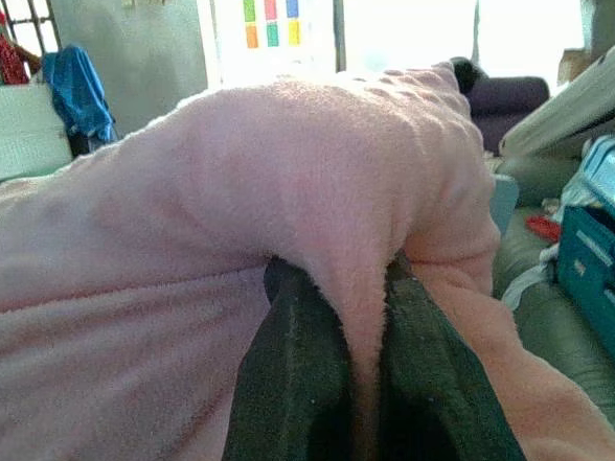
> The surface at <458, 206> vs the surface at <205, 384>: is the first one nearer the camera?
no
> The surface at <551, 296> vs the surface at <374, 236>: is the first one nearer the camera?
no
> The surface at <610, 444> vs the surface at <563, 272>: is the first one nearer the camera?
yes
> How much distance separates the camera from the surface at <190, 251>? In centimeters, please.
9.9 centimeters
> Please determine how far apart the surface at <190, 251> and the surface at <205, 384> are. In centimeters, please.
3.0 centimeters
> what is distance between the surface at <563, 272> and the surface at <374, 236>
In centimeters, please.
102.3 centimeters
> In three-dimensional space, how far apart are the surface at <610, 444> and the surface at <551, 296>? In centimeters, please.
96.3 centimeters
